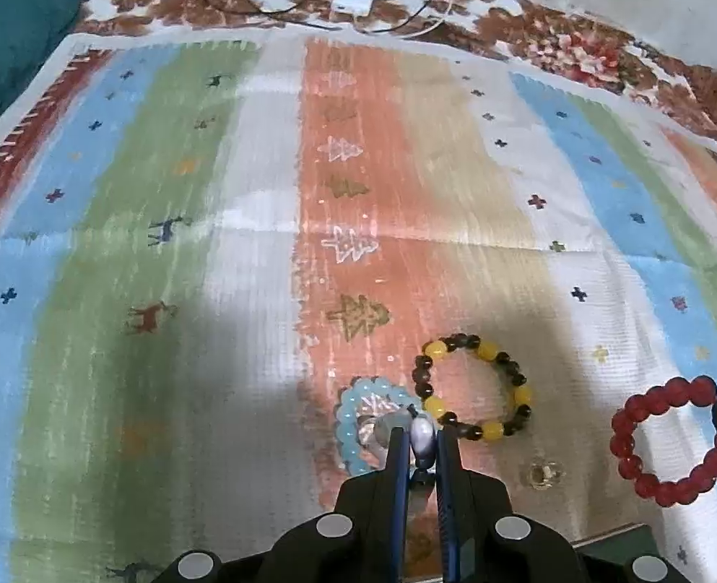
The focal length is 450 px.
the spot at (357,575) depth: 66mm.
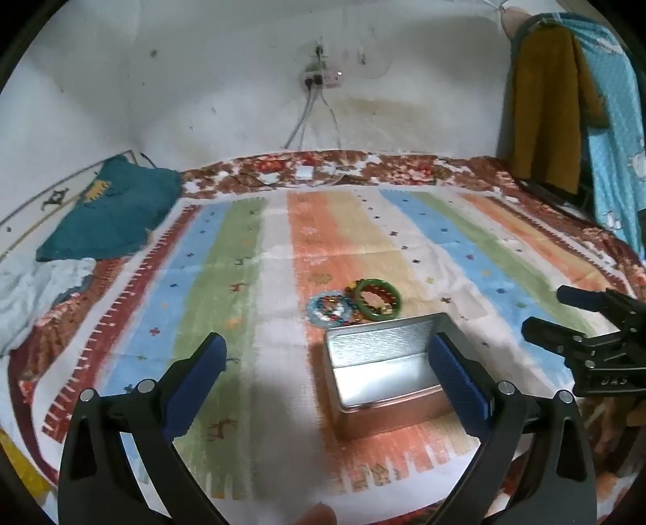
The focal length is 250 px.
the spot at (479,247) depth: 512mm.
